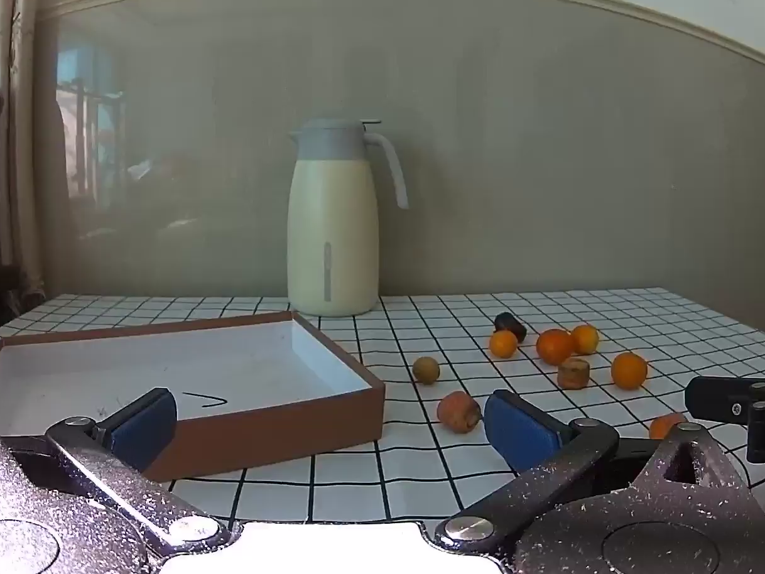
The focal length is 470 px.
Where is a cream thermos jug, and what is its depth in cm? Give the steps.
Position in the image: (333, 222)
Opposite edges: (346, 315), (349, 119)
Apparent size = √((349 − 346)² + (315 − 119)²) = 196 px
Actual size ≈ 27.0 cm
Distance = focal length × actual size / apparent size = 470 × 27.0 / 196 = 64.7 cm
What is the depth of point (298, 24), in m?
0.699
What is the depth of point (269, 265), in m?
0.780
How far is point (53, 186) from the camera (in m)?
0.751
